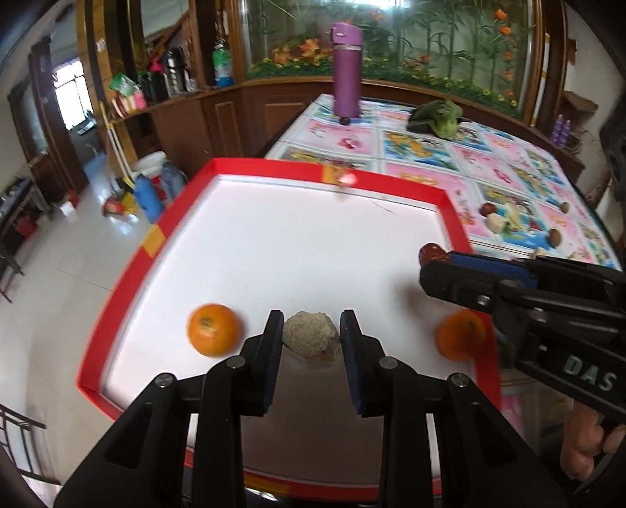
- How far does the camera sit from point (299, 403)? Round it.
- 12 cm
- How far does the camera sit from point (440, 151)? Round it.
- 35 cm
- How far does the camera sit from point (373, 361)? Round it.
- 8 cm
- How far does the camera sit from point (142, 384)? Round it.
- 12 cm
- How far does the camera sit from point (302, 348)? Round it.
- 11 cm
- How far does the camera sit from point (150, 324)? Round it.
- 14 cm
